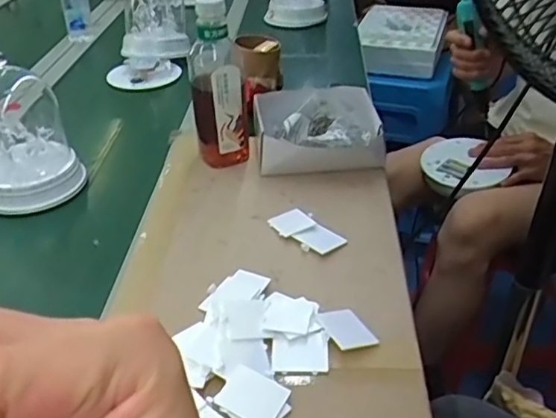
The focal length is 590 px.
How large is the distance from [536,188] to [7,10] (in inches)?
84.03

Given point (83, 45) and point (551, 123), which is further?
point (83, 45)

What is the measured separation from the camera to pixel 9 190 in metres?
0.834

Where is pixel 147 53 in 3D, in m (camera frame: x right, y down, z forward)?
(-0.282, -0.335, 1.270)

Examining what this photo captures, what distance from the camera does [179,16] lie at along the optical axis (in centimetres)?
131.0

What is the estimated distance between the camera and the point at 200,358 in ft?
1.854

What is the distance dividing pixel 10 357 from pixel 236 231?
64.2cm

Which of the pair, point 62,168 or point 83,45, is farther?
point 83,45

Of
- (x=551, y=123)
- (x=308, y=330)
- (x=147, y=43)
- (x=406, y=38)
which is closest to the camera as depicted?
(x=308, y=330)

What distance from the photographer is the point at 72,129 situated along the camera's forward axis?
1.665 m

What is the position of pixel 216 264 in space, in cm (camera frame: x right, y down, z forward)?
(-7.5, 6.8, 71.9)

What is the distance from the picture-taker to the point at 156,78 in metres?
1.256

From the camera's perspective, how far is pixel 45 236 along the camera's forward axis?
0.864 meters

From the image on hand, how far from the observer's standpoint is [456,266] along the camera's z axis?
3.066 ft

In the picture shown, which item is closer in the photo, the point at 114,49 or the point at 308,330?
the point at 308,330

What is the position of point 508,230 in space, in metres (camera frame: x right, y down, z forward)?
(0.365, 0.034, 0.933)

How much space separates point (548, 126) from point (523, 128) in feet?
0.211

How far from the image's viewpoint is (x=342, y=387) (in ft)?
1.831

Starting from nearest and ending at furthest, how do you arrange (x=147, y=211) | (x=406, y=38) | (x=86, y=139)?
(x=147, y=211)
(x=406, y=38)
(x=86, y=139)

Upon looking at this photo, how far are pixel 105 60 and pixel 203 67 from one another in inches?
25.54

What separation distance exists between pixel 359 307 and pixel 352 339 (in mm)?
61

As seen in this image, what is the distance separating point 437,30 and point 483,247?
669 millimetres

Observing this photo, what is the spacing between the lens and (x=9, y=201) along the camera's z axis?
0.838m
